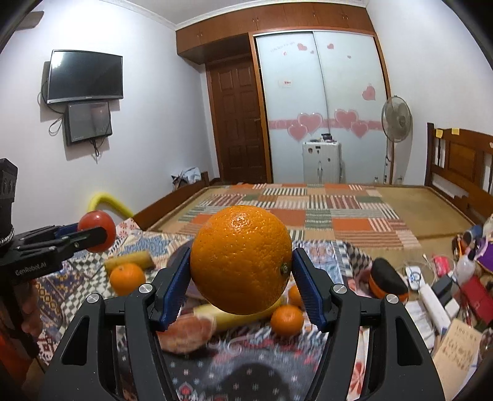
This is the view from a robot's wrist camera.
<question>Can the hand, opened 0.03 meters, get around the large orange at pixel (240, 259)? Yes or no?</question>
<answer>No.</answer>
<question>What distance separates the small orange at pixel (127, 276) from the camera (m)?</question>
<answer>0.242 meters, roughly.</answer>
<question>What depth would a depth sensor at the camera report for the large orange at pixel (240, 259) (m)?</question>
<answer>It's 0.090 meters away.</answer>
